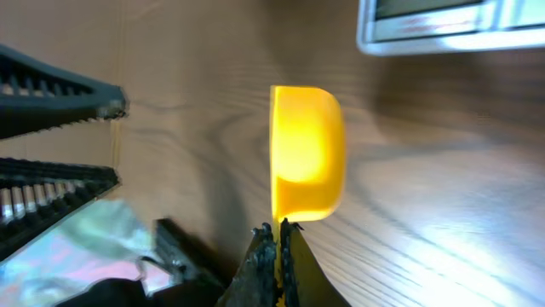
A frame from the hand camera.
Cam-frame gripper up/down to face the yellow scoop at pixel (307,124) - up
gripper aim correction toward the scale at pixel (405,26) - right: 3.3 in, up: 2.8 in
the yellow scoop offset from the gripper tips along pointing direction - 1.2 in
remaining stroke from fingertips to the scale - 4.5 in
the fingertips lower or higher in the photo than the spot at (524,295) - higher
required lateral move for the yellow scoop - right
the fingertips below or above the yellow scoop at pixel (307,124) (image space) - below
